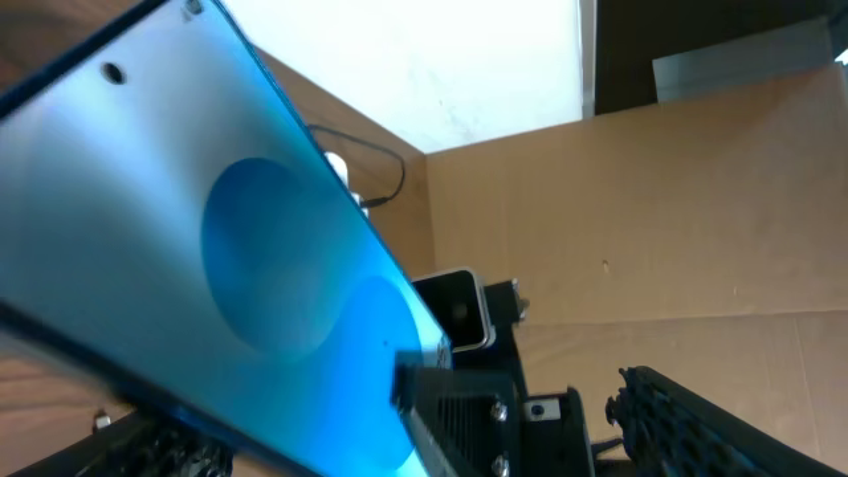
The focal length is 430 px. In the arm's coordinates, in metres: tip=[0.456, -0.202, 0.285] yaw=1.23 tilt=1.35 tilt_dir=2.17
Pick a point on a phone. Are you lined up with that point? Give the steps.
Phone: at (202, 276)
Going straight down, the gripper lands at: (342, 393)
Offset right in the image ≈ -0.045 m
Offset up in the image ≈ 0.014 m
Image right, in the arm's axes = (cos(yaw), sin(yaw)) = (cos(1.23), sin(1.23)) = (0.334, 0.942)
Image up, in the arm's axes = (-sin(yaw), cos(yaw)) = (-0.942, 0.334)
Move = offset right × image right + offset up × image up = -0.045 × (0.334, 0.942) + 0.014 × (-0.942, 0.334) = (-0.028, -0.038) m
Goal = tip + move = (0.456, -0.202) + (-0.028, -0.038) = (0.428, -0.240) m
Length of the move = √((-0.028)² + (-0.038)²) = 0.047 m
Lined up (within 0.02 m)? 0.047 ≥ 0.02, so no
